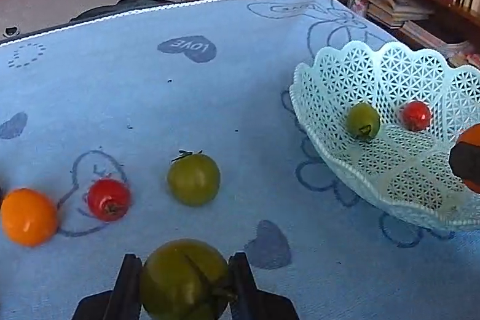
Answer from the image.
Q1. In the camera view, does sliding the red tomato located at 107,199 away from the orange located at 28,217 mean moving it right or left?
A1. Right

Q2. Is it wrong to say the red tomato located at 107,199 isn't to the left of the orange located at 28,217?
A2. No

Q3. To crop the red tomato located at 107,199 out of the photo while keeping the larger green tomato located at 185,285, which edge should you trim from: bottom or top?
A3. Top

